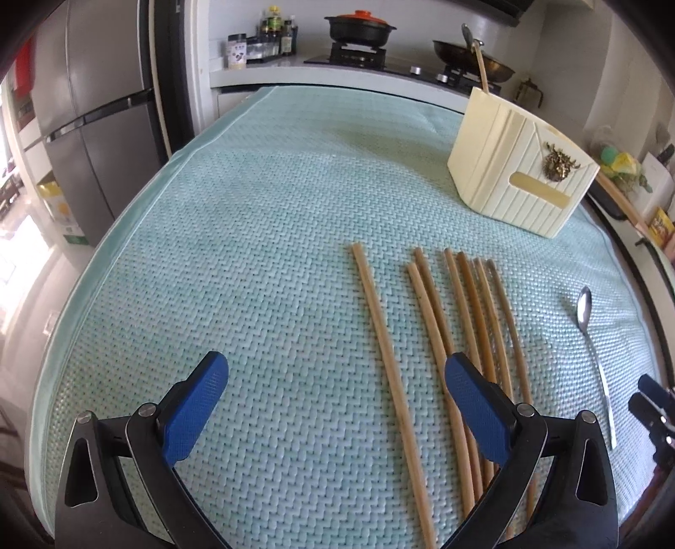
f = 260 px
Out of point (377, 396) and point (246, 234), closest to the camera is point (377, 396).
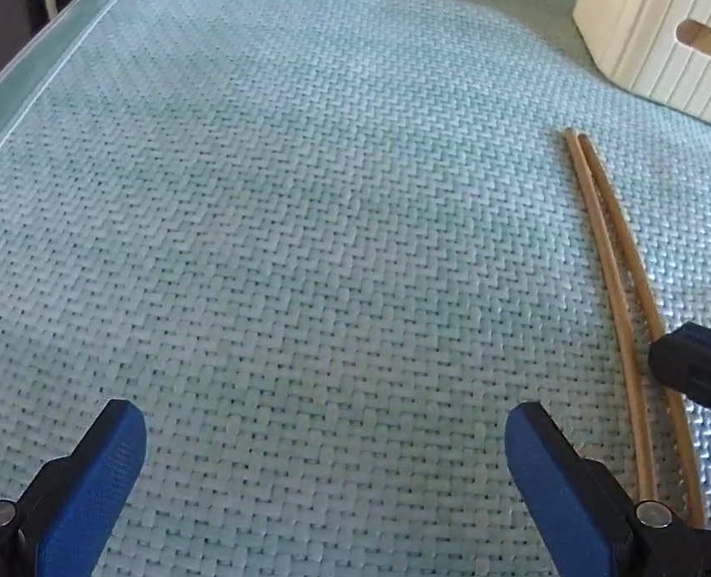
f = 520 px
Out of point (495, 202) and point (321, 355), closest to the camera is point (321, 355).
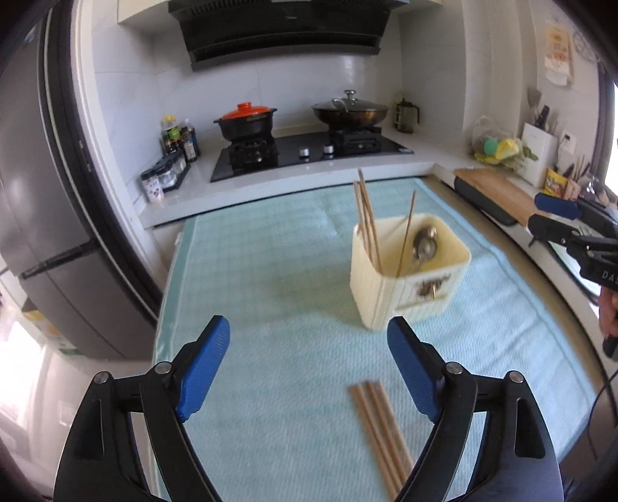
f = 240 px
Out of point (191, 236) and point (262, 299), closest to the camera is point (262, 299).
